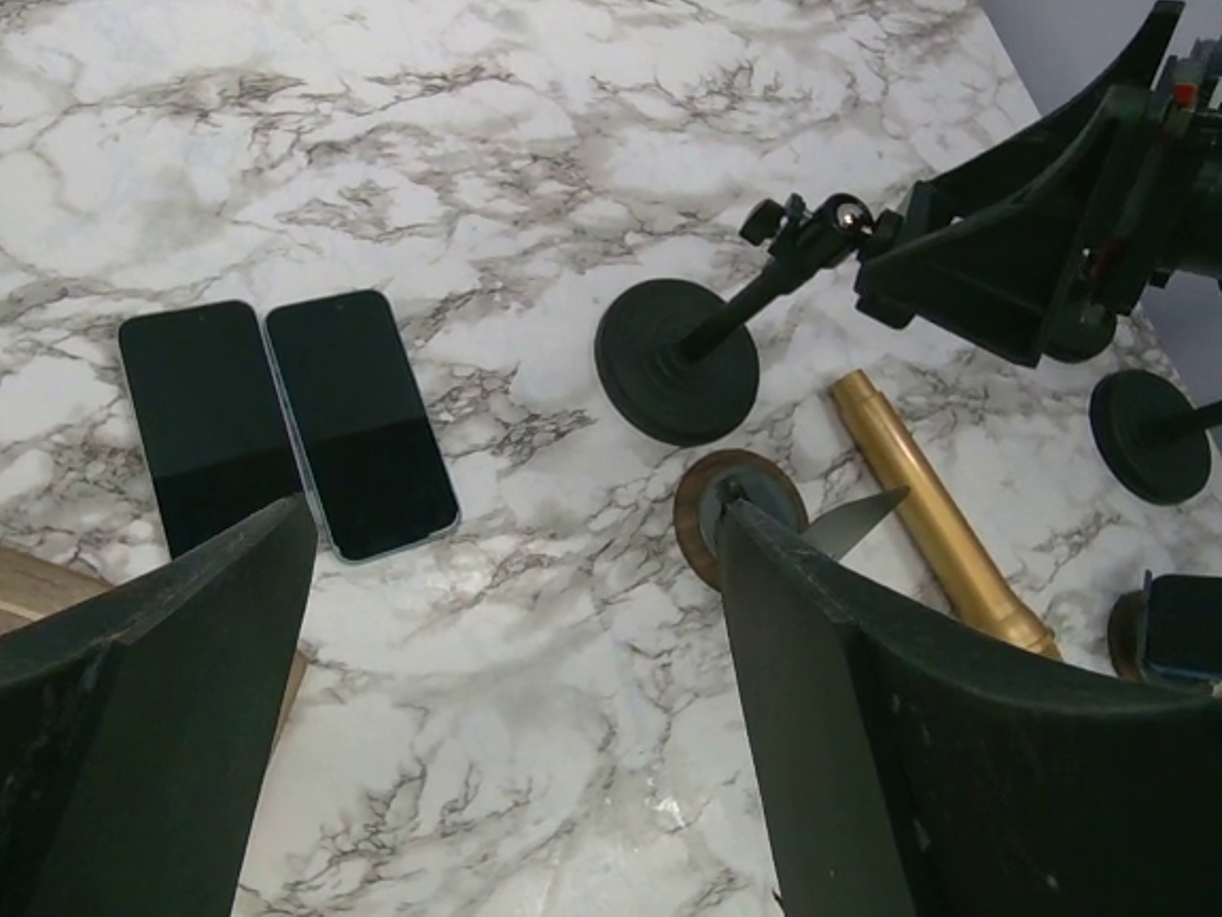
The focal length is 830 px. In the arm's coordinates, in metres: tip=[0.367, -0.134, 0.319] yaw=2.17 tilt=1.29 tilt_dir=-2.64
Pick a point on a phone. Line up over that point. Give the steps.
Phone: at (357, 408)
Where the gripper would land: (336, 680)
Offset right in the picture ~ -0.004 m
Offset up in the picture ~ 0.140 m
Picture right, in the arm's axes = (cos(yaw), sin(yaw)) = (cos(2.17), sin(2.17)) = (-0.564, 0.826)
Picture up, in the arm's axes = (-sin(yaw), cos(yaw)) = (-0.826, -0.564)
Move = offset right * picture right + offset up * picture up = -0.004 * (-0.564, 0.826) + 0.140 * (-0.826, -0.564) = (-0.113, -0.082) m
Target = tip + move = (0.367, -0.134) + (-0.113, -0.082) = (0.254, -0.216) m
Length of the move = sqrt((-0.113)**2 + (-0.082)**2) = 0.140 m
Lined up already (within 0.02 m)? 0.140 >= 0.02, so no
